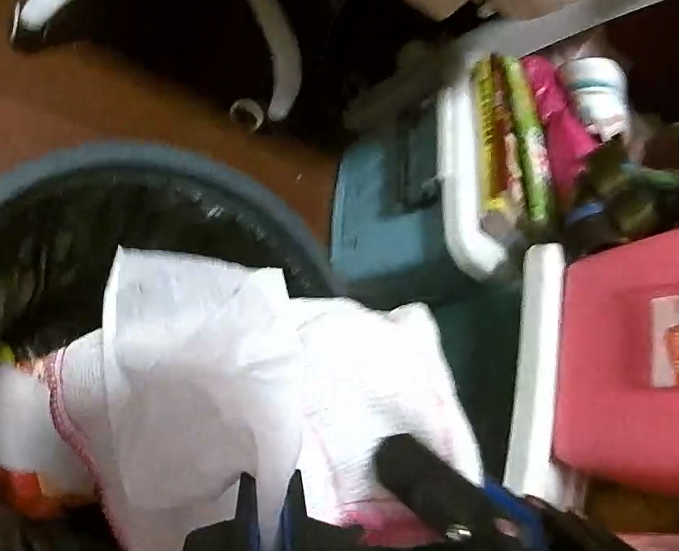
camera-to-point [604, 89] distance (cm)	53.2
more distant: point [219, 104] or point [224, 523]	point [219, 104]
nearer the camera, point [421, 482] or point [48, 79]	point [421, 482]
